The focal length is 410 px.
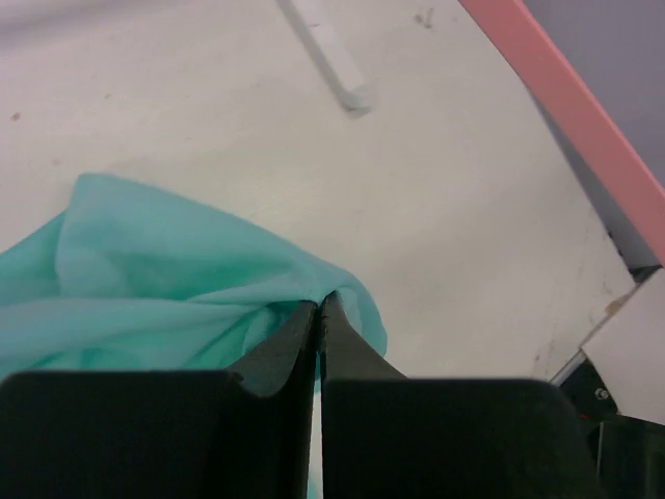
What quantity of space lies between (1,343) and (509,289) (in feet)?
1.540

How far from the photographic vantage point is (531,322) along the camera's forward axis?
0.474 m

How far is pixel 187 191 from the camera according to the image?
14.34 inches

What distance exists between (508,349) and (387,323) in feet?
0.511

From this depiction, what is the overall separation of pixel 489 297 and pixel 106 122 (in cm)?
42.4

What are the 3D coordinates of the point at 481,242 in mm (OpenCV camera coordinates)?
(165, -12, 468)

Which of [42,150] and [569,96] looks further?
[42,150]

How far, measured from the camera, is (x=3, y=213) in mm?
314

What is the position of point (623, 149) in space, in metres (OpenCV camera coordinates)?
(0.113, -0.041, 0.160)

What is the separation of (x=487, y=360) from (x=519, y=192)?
0.685 ft

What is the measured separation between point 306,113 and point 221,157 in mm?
100

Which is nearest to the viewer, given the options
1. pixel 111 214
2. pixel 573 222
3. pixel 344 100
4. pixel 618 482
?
pixel 111 214

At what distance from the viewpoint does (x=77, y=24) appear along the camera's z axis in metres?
0.354

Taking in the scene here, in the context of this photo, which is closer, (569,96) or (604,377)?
(569,96)

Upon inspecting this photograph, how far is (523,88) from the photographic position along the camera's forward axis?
0.532 metres

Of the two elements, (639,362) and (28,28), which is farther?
(639,362)

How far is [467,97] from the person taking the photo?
496 mm

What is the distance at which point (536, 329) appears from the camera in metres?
0.476

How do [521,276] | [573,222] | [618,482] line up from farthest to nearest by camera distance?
[573,222]
[521,276]
[618,482]

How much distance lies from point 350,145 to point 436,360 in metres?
0.244

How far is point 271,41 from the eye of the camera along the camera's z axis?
41.7 cm

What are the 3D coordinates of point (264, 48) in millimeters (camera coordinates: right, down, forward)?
(-77, -210, 413)

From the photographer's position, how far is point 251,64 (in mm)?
405
